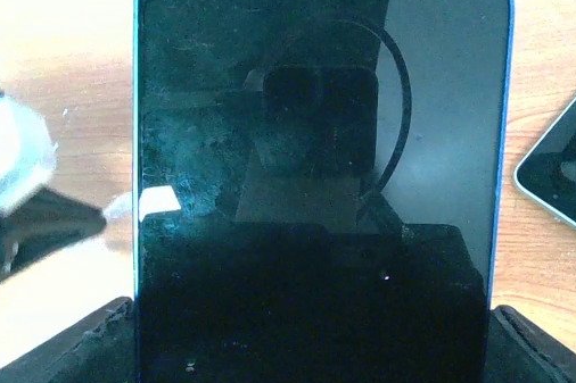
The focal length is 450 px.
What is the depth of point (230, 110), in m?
0.082
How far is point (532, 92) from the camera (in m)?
0.306
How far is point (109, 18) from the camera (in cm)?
46.1
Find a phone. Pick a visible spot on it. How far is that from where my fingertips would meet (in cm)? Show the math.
Where the fingertips would meet: at (312, 319), depth ≈ 9.6 cm
Phone: at (320, 76), depth ≈ 8.1 cm
Forward = object depth − fingertip depth = 8.1 − 9.6 = -1.5 cm
Right of the fingertips ≈ 0.1 cm
Down from the fingertips ≈ -4.9 cm
Distance = √(forward² + right² + down²) = √((-1.5)² + 0.1² + (-4.9)²) = 5.1 cm
